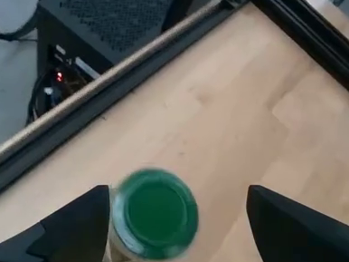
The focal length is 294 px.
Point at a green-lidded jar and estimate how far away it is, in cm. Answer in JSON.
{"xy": [151, 217], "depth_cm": 13.6}
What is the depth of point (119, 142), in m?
0.265
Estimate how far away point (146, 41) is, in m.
0.703
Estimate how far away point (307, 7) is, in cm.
45.6
